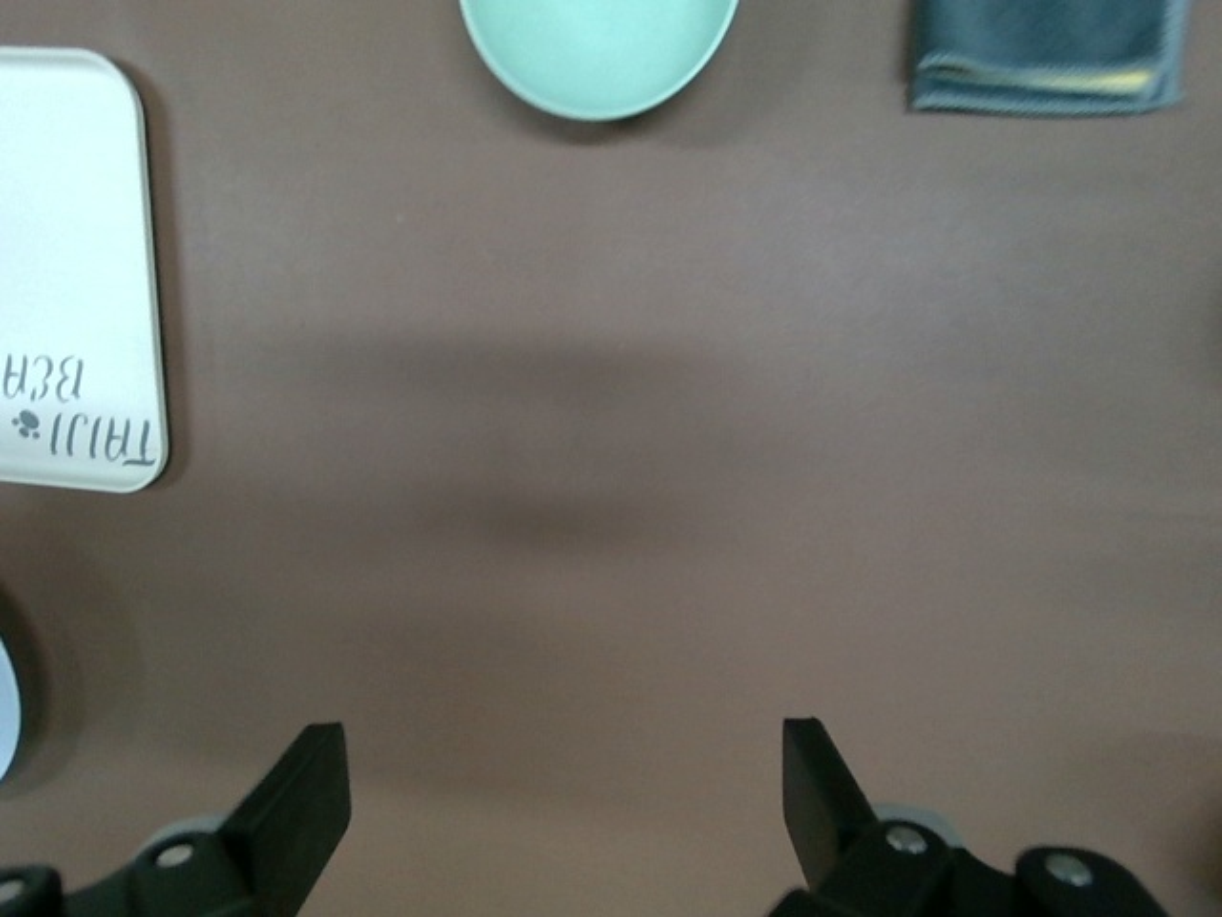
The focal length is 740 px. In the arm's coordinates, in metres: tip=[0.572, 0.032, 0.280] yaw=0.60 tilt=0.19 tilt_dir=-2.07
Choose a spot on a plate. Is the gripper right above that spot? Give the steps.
Plate: pixel (583, 58)
Going straight down, the gripper lands at: (671, 467)
Gap right in the picture ≈ -0.046 m
Gap up in the picture ≈ 0.222 m
Picture right, in the arm's axes = (cos(yaw), sin(yaw)) = (cos(0.60), sin(0.60)) = (0.825, 0.565)
Picture up, in the arm's axes = (-sin(yaw), cos(yaw)) = (-0.565, 0.825)
Move = gap right * picture right + gap up * picture up = -0.046 * (0.825, 0.565) + 0.222 * (-0.565, 0.825) = (-0.163, 0.157) m
Goal = tip + move = (0.572, 0.032) + (-0.163, 0.157) = (0.409, 0.189) m
Length of the move = sqrt((-0.163)^2 + 0.157^2) = 0.226 m
Lined up (within 0.02 m)? 0.226 >= 0.02, so no
